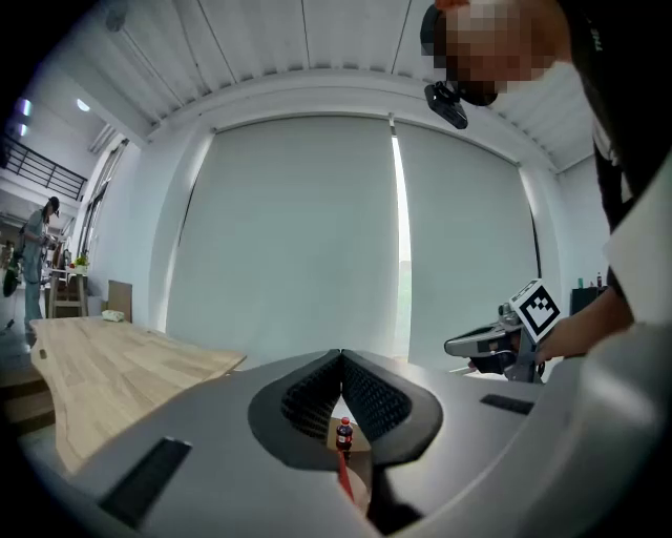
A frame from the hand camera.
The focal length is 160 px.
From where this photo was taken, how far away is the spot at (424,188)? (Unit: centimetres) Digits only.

100.2

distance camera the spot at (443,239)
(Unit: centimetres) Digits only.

96.6

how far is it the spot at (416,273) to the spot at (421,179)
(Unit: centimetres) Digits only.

71.3

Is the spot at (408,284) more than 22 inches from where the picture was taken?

Yes.

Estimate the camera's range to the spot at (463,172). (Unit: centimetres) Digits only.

102.8

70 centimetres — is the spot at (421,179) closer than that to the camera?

No.

